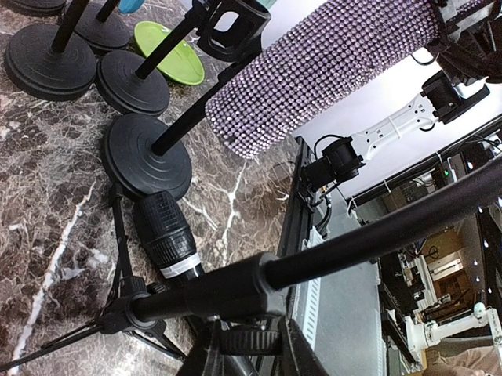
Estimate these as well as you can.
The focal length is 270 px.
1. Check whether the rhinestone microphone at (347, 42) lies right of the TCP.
yes
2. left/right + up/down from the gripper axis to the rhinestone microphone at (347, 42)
right by 35 mm, up by 102 mm
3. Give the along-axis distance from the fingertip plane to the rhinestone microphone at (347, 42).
around 35 mm
